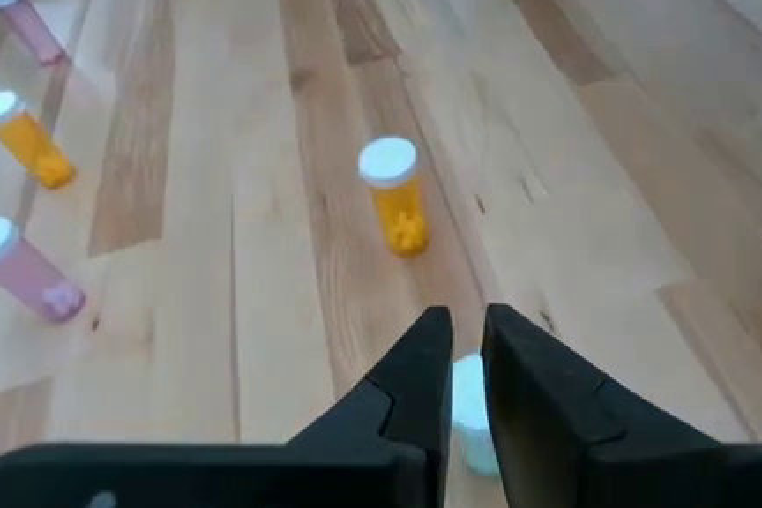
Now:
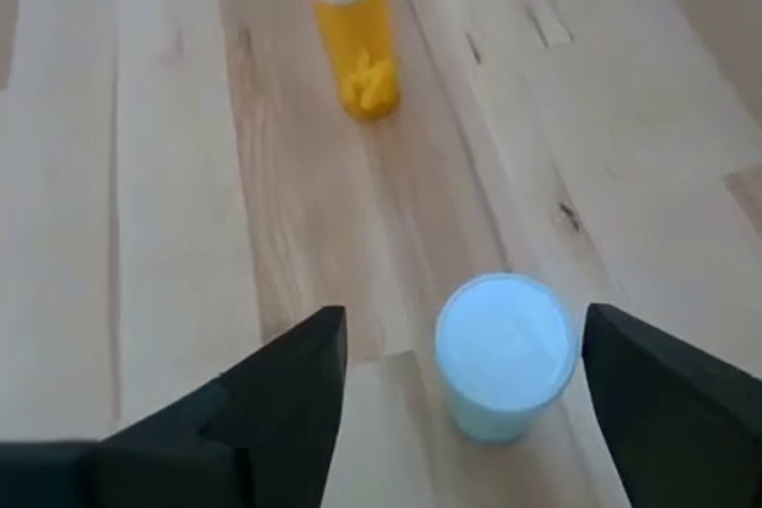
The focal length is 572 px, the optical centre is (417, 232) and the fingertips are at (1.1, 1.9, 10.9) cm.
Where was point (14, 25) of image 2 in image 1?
[165, 195]
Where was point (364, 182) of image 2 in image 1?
[404, 299]
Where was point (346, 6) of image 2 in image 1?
[391, 190]
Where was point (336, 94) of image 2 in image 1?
[384, 240]
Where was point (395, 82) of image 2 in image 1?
[425, 232]
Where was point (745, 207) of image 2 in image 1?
[668, 309]
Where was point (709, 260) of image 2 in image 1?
[643, 348]
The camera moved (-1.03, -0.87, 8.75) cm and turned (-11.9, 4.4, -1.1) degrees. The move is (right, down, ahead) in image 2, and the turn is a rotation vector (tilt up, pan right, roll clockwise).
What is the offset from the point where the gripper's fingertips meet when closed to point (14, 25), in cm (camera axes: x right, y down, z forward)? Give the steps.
In image 1: (165, 195)
Lens distortion: small
With the camera's turn undone = (165, 195) rotated by (11.9, -4.4, 1.1) degrees = (102, 63)
Disparity in x = 102 - 14 = 88 px
Pixels from centre = 102 - 417 = -315 px
Depth = (focal length * move right - pixels from centre * move ahead) / disparity = (572 * (-1.03) - (-315) * 8.75) / 88 = (-589.16 - (-2756.25)) / 88 = 2167.09 / 88 = 24.6 cm
Right of the camera ≈ -17.5 cm
Down from the camera ≈ -9.1 cm
From the fingertips = (right, down, depth) - fingertips = (-17.5, -9.1, 24.6) - (1.1, 1.9, 10.9) = (-18.6, -11.0, 13.7) cm
Between the fingers? no
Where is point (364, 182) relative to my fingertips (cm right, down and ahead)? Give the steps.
In image 1: (404, 299)
Lens distortion: small
With the camera's turn undone = (404, 299) rotated by (11.9, -4.4, 1.1) degrees = (360, 179)
Disparity in x = 360 - 364 = -4 px, too small to triangulate
Estimated depth ≈ 19.4 cm
Right of the camera = (x - centre x) * depth / focal length = (364 - 417) * 19.4 / 572 = -1.8 cm
Down from the camera = (y - centre y) * depth / focal length = (182 - 232) * 19.4 / 572 = -1.7 cm
From the fingertips = (right, down, depth) - fingertips = (-1.8, -1.7, 19.4) - (1.1, 1.9, 10.9) = (-2.9, -3.6, 8.5) cm
Between the fingers? no
